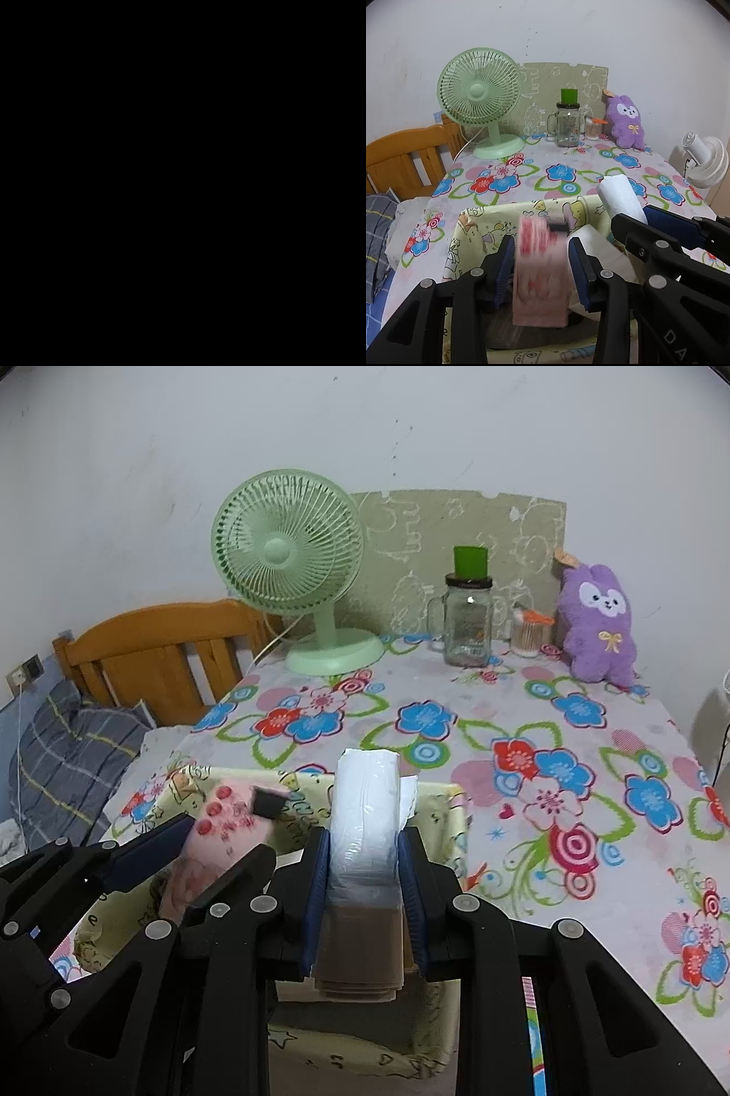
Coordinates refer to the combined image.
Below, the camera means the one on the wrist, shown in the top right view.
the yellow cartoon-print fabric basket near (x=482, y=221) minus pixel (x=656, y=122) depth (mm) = -480
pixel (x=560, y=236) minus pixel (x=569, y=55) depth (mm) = -376
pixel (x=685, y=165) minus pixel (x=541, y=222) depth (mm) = 500
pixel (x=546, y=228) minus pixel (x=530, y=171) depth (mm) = -304
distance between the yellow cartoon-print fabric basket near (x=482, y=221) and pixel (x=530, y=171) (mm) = 261
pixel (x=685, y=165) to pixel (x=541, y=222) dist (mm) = 845
